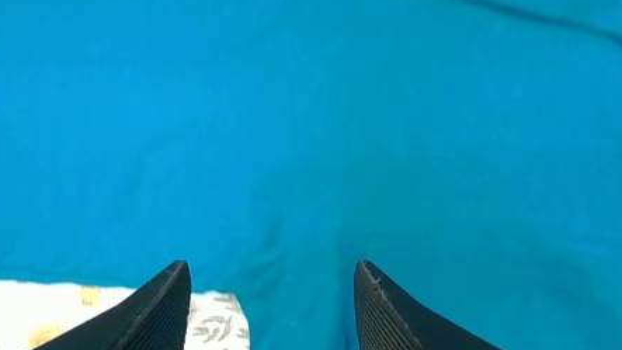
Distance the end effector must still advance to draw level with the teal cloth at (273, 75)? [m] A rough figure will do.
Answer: around 0.14 meters
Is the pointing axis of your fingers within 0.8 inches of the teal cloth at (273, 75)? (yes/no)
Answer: no
